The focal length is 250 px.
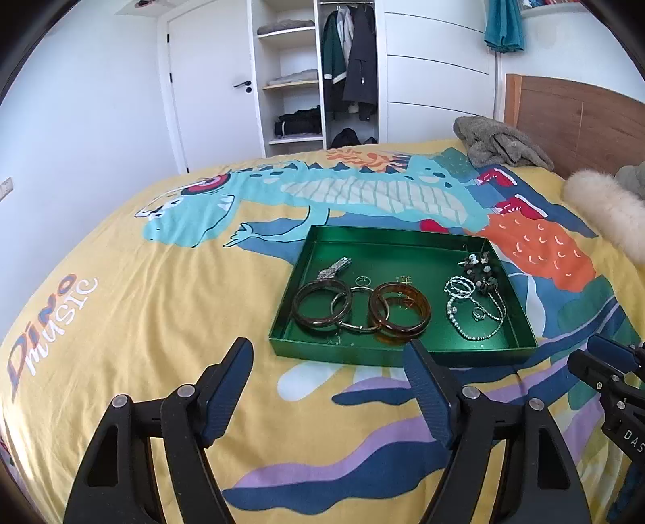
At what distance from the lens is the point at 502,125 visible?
1.731ft

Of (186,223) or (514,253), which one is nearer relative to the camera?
(514,253)

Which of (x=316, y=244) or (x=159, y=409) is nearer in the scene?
(x=159, y=409)

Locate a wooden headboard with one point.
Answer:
[577, 109]

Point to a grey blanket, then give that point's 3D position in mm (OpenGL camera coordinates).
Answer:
[500, 141], at (515, 397, -529)

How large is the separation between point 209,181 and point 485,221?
2.785ft

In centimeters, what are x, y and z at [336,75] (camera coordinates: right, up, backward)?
(4.7, 115.9, -110.0)

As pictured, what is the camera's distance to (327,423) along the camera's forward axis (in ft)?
0.645

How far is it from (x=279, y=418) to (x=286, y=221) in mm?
360

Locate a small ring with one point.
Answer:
[363, 280]

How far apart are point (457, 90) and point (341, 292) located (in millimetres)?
1457

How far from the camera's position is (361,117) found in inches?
54.79

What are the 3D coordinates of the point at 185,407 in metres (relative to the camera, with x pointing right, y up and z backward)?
(-0.046, -0.042, -0.062)

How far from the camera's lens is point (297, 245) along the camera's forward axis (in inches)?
16.08

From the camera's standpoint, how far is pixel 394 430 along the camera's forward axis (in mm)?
184

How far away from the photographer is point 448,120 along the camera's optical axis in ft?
3.660

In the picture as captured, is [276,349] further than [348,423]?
Yes

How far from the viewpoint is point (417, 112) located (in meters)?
1.120

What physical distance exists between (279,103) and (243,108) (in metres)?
0.409

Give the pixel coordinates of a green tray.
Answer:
[403, 355]

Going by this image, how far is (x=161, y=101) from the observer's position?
147.9 cm

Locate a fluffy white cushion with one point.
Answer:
[609, 210]

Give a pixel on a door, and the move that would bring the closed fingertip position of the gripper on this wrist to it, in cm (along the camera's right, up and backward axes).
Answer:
(210, 81), offset (-99.0, 166.2, -130.5)
